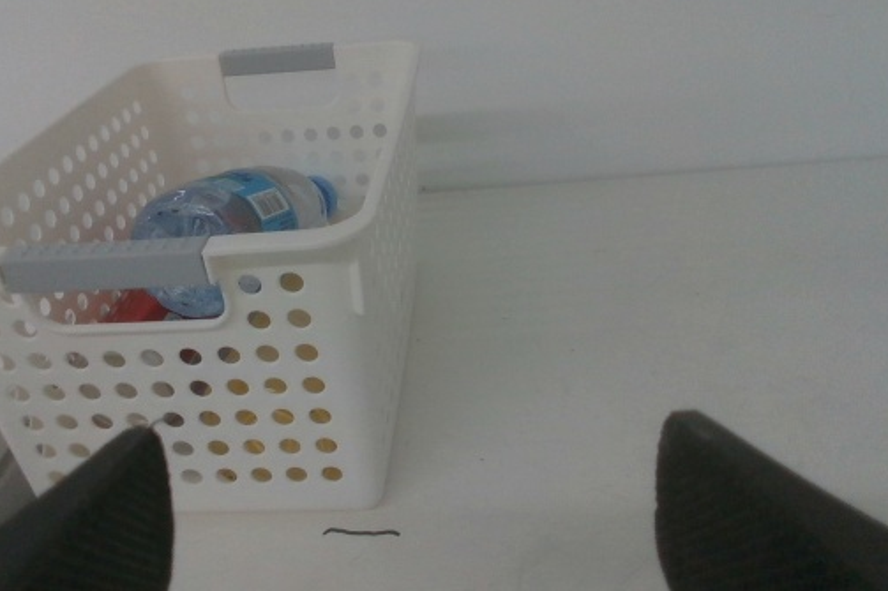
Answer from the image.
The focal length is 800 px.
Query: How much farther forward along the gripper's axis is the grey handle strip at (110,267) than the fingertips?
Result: About 14.6 cm.
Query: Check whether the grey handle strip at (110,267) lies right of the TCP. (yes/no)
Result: No.
